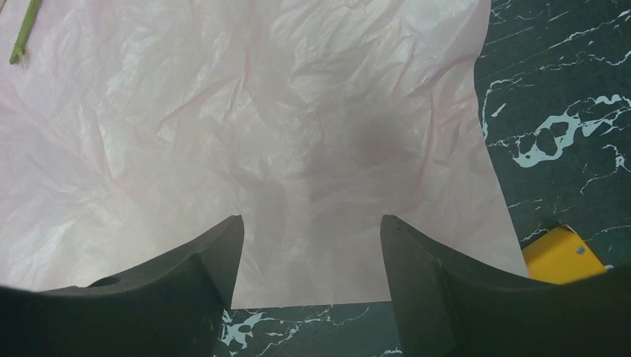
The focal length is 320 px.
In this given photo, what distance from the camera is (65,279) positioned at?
225 mm

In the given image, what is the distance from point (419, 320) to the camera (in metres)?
0.10

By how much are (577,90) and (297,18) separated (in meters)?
0.17

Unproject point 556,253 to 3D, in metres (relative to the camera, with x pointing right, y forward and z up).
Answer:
(0.140, 0.186, -0.042)

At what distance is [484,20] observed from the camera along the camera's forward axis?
184 mm

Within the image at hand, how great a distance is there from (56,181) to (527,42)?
1.091 feet

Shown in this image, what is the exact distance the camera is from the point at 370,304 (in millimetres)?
224

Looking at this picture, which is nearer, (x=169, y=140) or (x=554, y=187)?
(x=554, y=187)

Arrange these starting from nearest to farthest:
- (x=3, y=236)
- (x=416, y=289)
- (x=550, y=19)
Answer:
(x=416, y=289), (x=550, y=19), (x=3, y=236)

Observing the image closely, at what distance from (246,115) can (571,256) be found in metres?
0.22

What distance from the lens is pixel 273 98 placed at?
212 millimetres

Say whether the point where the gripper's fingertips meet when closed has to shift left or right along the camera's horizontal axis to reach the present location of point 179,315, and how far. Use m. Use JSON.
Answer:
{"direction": "left", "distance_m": 0.026}

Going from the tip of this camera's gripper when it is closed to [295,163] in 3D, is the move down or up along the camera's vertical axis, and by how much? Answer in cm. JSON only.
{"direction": "up", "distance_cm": 2.9}

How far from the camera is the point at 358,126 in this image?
0.21m

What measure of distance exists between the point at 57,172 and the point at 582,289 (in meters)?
0.30

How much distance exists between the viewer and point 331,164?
21.3cm

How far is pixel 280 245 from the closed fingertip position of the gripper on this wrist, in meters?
0.07

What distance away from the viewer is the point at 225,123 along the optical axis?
220 millimetres

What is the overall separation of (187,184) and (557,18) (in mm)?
258

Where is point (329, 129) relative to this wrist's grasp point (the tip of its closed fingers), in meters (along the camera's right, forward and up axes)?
(0.016, 0.062, 0.052)

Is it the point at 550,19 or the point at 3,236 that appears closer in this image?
the point at 550,19

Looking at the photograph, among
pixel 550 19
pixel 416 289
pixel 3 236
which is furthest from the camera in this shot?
pixel 3 236

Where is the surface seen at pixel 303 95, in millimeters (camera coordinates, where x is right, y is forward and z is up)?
(-8, 210, 56)

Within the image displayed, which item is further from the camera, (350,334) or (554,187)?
(350,334)

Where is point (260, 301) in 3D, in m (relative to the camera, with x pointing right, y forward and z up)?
(-0.037, 0.214, -0.080)

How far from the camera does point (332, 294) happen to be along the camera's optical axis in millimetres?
204

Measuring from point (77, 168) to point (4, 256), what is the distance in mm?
76
